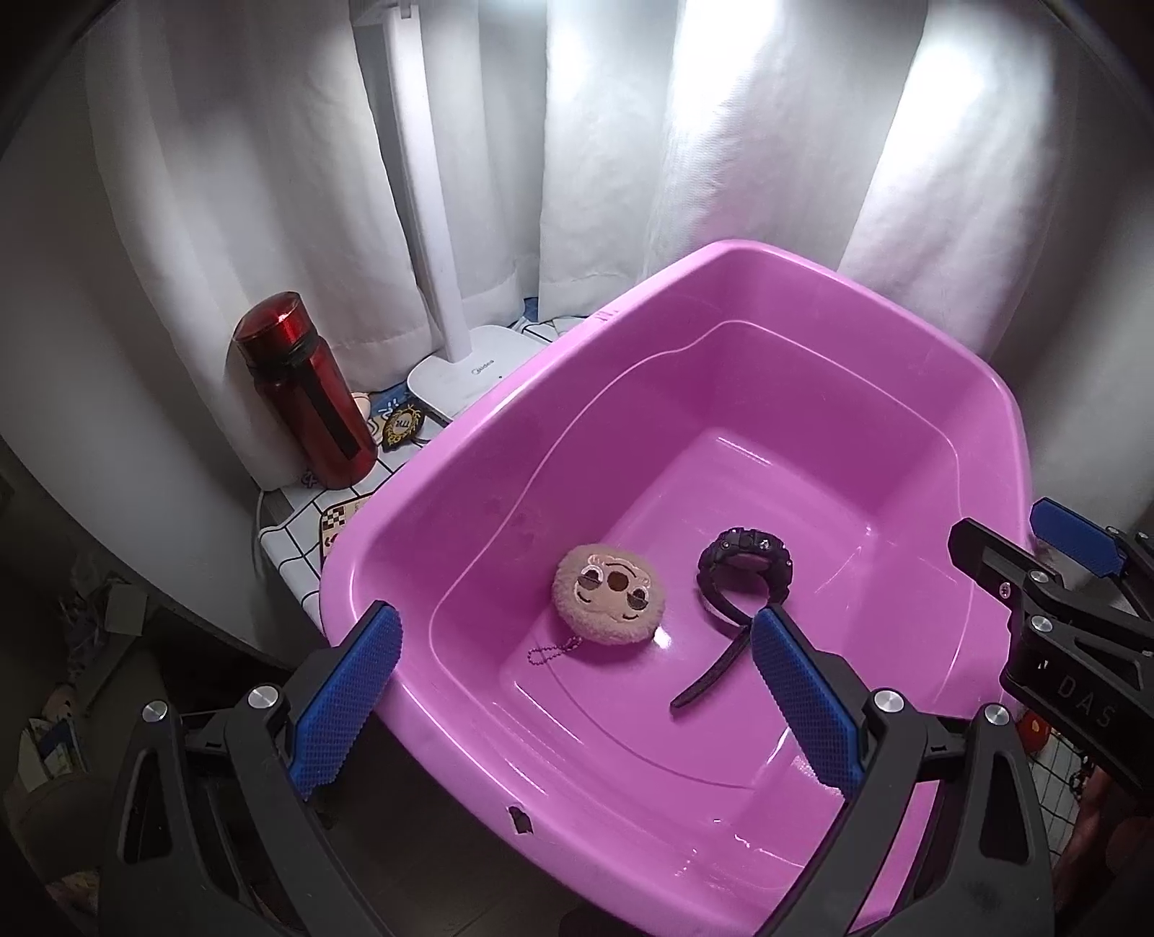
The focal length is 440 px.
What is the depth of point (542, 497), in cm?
23.4
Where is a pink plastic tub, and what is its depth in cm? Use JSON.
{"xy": [852, 303], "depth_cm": 25.3}
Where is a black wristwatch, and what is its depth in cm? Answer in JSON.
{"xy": [747, 561], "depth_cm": 29.1}
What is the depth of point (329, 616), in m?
0.124
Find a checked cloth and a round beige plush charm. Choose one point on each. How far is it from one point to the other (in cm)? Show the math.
Checked cloth: pixel (318, 520), depth: about 36.5 cm
Round beige plush charm: pixel (609, 593), depth: about 27.3 cm
Gap in the image plane: about 26.7 cm
Depth gap = 36.5 - 27.3 = 9.2 cm
Distance = sqrt(gap in the image plane^2 + depth gap^2) = sqrt(26.7^2 + 9.2^2) = 28.2 cm
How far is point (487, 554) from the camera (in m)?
0.211
